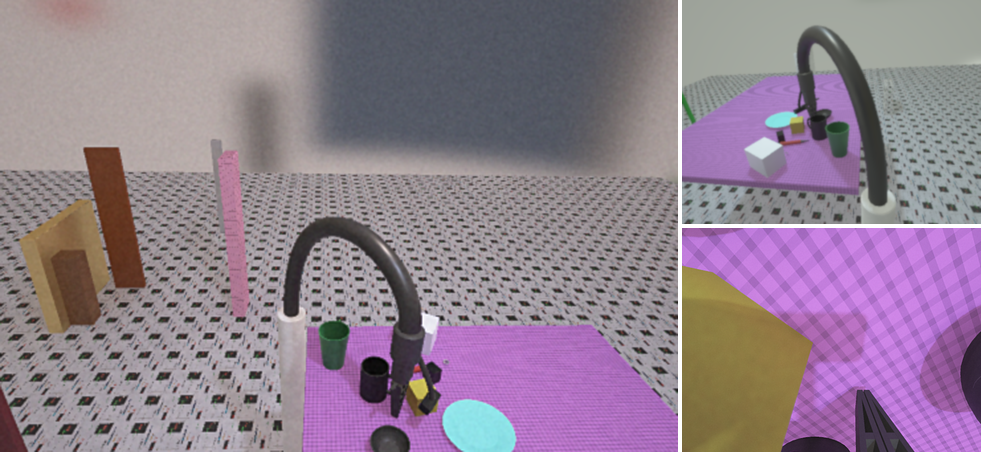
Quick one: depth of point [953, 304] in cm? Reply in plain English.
The camera is separated from point [953, 304] by 6.5 centimeters.
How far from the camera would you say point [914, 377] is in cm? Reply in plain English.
The estimated depth of point [914, 377] from the camera is 8.2 centimeters.
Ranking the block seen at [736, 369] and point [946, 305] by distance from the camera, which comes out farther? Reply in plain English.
Of the block seen at [736, 369] and point [946, 305], the camera is farther from point [946, 305].
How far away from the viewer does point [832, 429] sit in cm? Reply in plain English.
From where the picture was taken, point [832, 429] is about 9.7 centimeters away.
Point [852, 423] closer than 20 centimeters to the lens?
Yes
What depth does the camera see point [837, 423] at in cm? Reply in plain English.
Looking through the camera, point [837, 423] is about 9.5 centimeters away.
